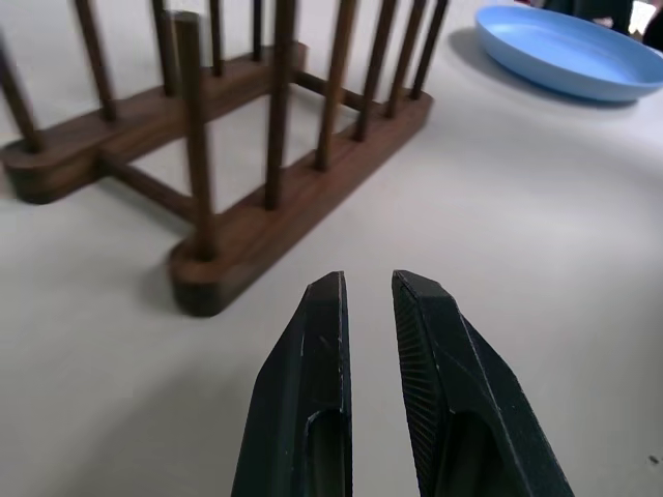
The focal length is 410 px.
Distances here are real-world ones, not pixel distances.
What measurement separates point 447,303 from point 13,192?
0.19 m

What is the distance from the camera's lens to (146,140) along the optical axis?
0.676 ft

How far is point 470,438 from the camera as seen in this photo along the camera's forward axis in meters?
0.06

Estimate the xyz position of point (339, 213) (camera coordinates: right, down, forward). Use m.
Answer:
(0.004, -0.018, 0.204)

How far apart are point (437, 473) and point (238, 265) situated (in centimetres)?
10.1

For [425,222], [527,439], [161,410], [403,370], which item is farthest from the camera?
[425,222]

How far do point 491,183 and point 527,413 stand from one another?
0.20m

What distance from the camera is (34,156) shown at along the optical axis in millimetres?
173

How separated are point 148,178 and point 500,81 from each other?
31.5cm

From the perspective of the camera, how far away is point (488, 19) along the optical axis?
0.43 metres

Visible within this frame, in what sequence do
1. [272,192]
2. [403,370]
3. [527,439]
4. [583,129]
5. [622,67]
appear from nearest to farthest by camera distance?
[527,439], [403,370], [272,192], [583,129], [622,67]

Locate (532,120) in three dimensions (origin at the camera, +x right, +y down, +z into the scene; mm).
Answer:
(156, -101, 313)

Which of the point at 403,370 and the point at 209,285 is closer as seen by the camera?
the point at 403,370

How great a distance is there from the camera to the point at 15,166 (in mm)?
167

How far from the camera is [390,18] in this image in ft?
0.57

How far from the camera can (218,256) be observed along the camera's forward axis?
14.7 cm

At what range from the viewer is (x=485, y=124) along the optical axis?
29.4 centimetres

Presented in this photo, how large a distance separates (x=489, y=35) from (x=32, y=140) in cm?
36.5

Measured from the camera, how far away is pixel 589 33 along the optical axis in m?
0.45

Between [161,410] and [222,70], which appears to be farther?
[222,70]

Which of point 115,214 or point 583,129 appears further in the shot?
point 583,129

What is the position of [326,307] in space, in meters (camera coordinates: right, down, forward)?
(-0.001, 0.011, 0.078)

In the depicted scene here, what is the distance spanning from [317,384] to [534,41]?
489 millimetres
